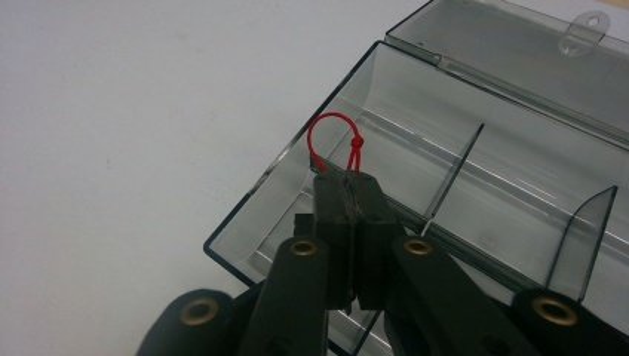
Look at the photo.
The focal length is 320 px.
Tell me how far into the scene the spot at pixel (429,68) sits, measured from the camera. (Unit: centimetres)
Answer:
15.4
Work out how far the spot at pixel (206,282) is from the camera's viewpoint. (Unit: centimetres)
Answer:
14.9
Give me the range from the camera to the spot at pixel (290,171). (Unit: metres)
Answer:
0.139
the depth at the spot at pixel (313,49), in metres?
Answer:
0.216
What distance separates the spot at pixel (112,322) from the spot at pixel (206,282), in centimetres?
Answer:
4.4
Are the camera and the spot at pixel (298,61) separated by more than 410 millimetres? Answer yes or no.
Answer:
No
